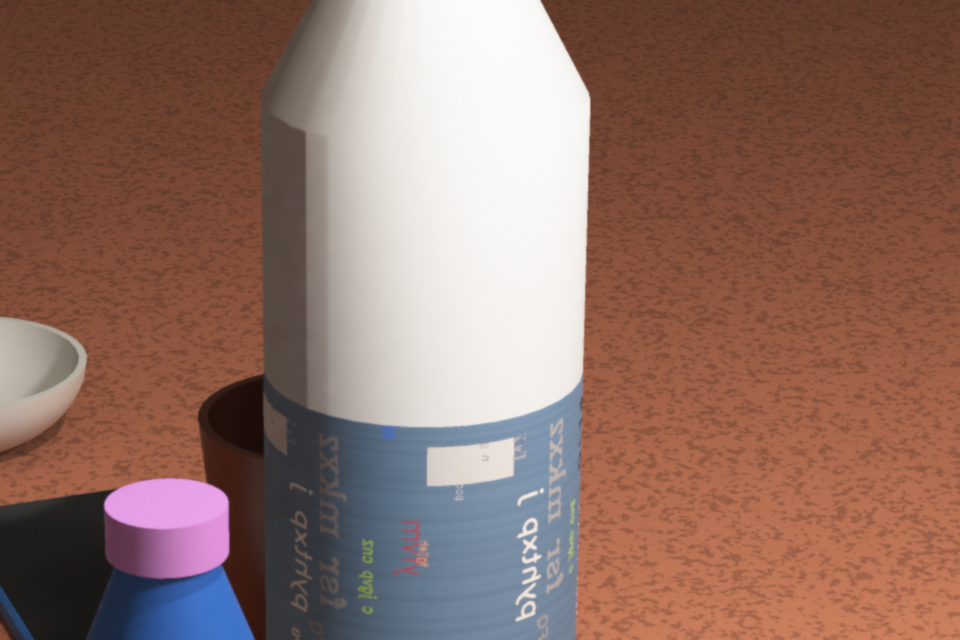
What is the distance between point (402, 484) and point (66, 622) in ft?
0.820

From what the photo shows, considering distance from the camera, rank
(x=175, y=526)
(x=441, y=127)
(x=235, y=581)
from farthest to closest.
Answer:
(x=235, y=581) → (x=441, y=127) → (x=175, y=526)

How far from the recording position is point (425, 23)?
0.810m

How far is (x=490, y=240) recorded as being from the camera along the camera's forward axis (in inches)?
32.25

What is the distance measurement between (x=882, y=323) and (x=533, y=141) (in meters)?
0.560

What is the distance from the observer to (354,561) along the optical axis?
85.1 cm

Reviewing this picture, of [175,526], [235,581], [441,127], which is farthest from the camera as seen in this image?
[235,581]

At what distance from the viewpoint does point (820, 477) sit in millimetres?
1196

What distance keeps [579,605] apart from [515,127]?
314 mm

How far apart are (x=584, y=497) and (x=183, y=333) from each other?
0.232 metres

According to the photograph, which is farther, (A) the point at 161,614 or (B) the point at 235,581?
(B) the point at 235,581

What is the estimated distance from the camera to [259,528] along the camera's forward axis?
37.13 inches

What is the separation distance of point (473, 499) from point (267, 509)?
67mm

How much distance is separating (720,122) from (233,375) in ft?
1.385

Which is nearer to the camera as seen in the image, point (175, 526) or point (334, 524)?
point (175, 526)

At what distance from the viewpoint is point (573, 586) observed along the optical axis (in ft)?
2.907

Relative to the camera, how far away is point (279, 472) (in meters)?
0.863

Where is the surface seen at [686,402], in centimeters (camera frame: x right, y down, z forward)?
(8.2, 3.3, 126.5)

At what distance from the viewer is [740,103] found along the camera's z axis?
1654 mm

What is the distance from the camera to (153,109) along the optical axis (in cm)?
162.9

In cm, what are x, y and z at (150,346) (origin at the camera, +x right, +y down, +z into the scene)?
(-13.7, 1.1, 131.4)

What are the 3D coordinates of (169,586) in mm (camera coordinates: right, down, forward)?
(-75, 64, 764)

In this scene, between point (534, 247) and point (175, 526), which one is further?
point (534, 247)
